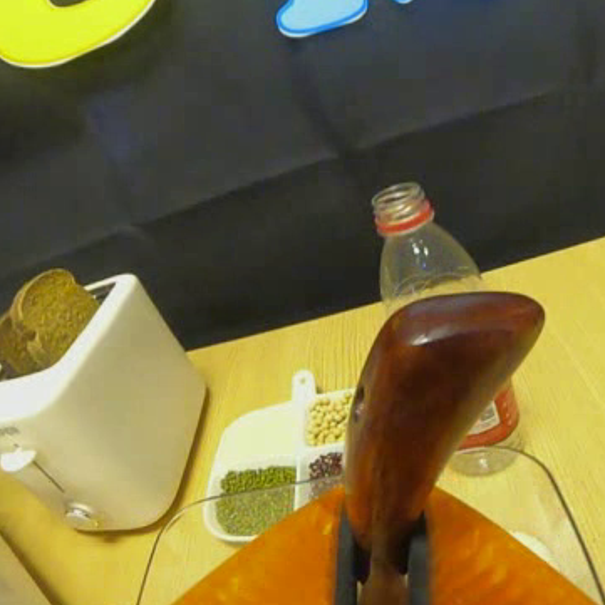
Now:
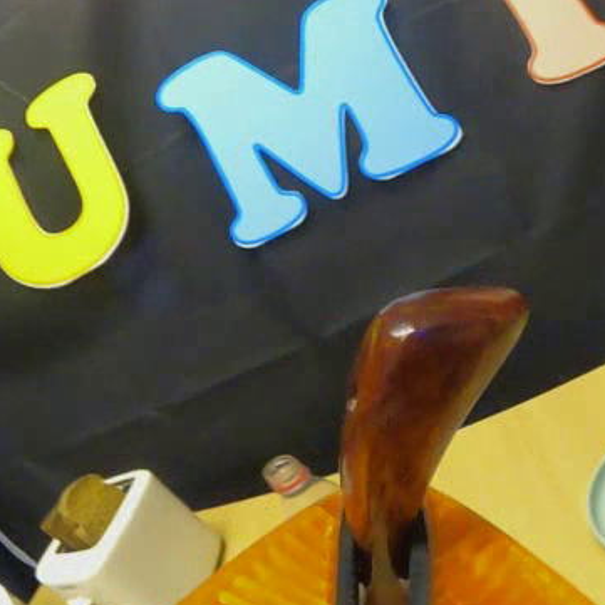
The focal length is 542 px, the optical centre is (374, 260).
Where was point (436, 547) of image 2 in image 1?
on the gripper
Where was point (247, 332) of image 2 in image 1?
[266, 140]
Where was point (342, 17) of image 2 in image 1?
out of view
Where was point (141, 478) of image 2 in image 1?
[123, 285]
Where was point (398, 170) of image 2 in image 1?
out of view
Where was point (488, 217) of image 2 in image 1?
[557, 54]
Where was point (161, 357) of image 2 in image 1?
[155, 165]
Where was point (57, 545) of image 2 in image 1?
out of view
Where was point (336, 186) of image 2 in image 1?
out of view
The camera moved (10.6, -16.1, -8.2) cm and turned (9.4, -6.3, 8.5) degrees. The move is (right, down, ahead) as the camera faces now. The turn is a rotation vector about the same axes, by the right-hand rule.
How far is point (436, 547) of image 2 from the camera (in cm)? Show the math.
Match in image 1: it moves with the camera, so can't triangulate
Depth by eye ~ 10.5 cm
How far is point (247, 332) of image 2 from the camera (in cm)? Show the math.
Match in image 1: (266, 140)
Lens distortion: too large to triangulate
Depth by eye ~ 75.5 cm
